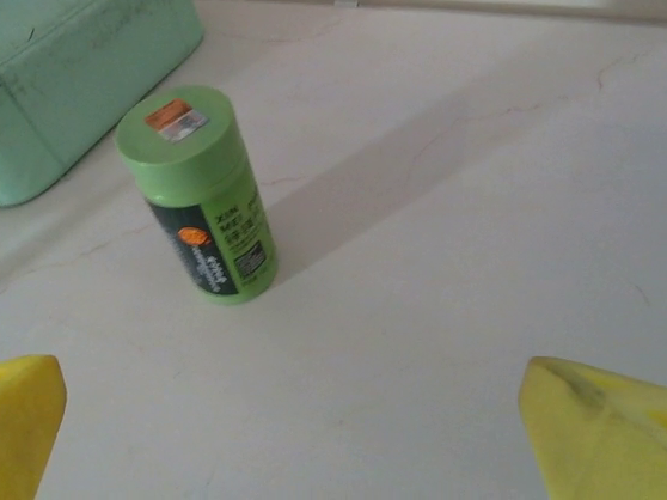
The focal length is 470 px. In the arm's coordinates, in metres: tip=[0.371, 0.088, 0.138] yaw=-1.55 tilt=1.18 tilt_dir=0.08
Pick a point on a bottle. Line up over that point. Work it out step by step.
Bottle: at (181, 141)
Spot straight below the gripper: (335, 499)
Error right in the image ≈ -0.047 m
Error up in the image ≈ 0.102 m
Image right, in the arm's axes = (cos(yaw), sin(yaw)) = (cos(-1.55), sin(-1.55)) = (0.021, -1.000)
Image up, in the arm's axes = (-sin(yaw), cos(yaw)) = (1.000, 0.021)
Move = error right × image right + error up × image up = -0.047 × (0.021, -1.000) + 0.102 × (1.000, 0.021) = (0.101, 0.049) m
New position = tip + move = (0.371, 0.088) + (0.101, 0.049) = (0.472, 0.137) m
Distance to move = √(0.101² + 0.049²) = 0.112 m
Lined up to begin with (within 0.02 m)? 0.112 ≥ 0.02, so no
